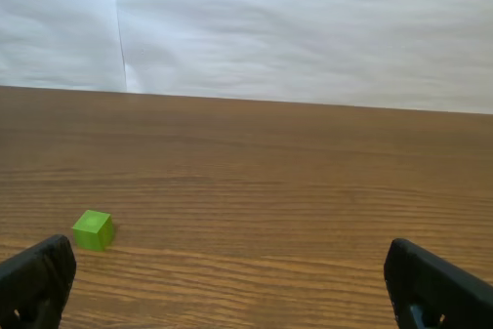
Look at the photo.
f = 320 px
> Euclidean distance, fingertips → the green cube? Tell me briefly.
Distance from the fingertips to the green cube: 238 millimetres.
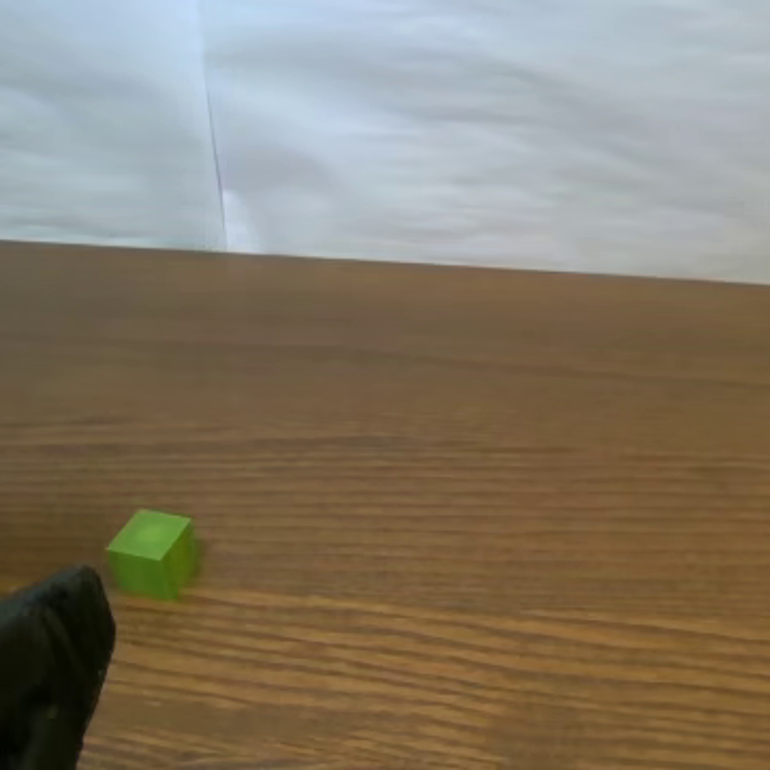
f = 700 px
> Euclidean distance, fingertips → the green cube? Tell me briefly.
Distance from the fingertips to the green cube: 237 millimetres.
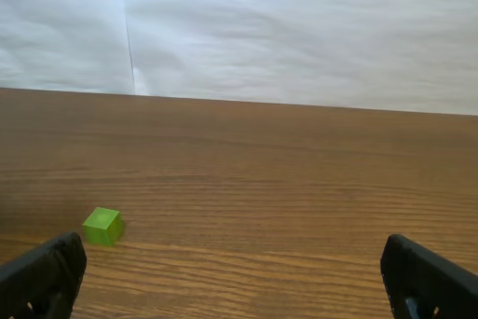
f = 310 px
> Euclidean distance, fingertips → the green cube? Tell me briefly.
Distance from the fingertips to the green cube: 242 millimetres.
